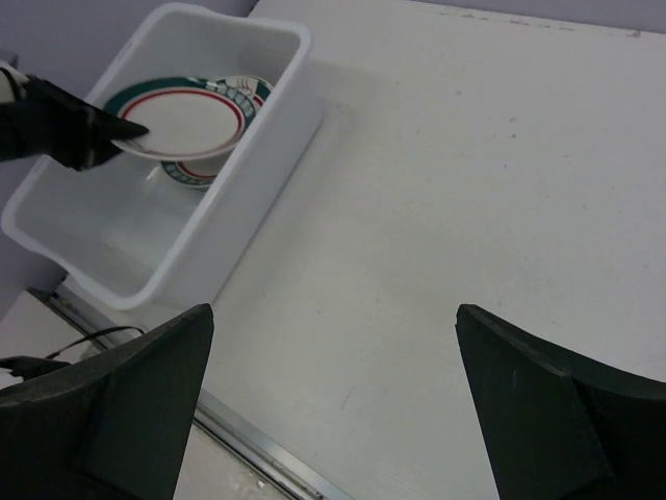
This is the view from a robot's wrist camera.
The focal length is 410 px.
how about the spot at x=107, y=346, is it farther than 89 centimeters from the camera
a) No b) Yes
a
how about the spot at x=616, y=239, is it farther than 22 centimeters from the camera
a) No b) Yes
b
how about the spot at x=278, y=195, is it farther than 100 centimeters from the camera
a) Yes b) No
b
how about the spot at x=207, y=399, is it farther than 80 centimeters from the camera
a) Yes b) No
b
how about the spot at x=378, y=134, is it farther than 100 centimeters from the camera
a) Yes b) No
b
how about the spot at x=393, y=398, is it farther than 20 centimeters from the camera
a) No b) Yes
b
